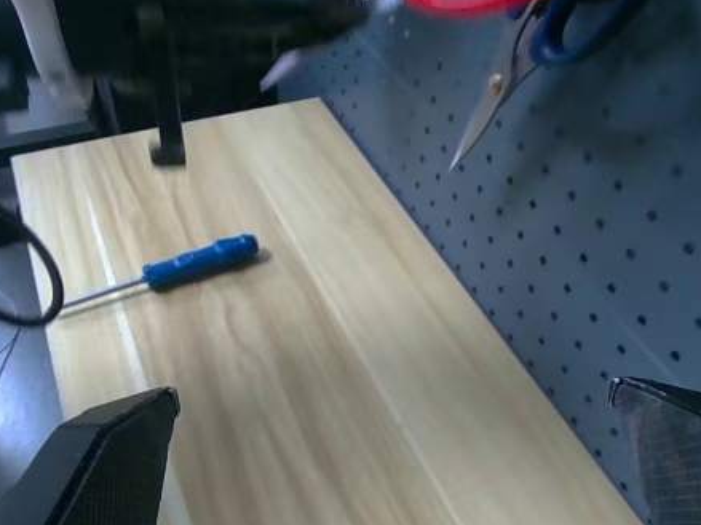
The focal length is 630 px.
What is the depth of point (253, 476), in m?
0.37
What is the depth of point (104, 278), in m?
0.47
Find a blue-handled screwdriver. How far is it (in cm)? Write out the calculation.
Position in the image: (227, 254)
Edges: (66, 303), (258, 243)
Span in pixels = sqrt((258 - 66)^2 + (303 - 243)^2) = 201 px
Physical span ≈ 14.4 cm
Distance from the camera = focal length * physical span / span in pixels = 630 * 14.4 / 201 = 45.1 cm
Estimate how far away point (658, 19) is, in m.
0.25
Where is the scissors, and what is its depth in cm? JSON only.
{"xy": [532, 43], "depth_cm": 28.6}
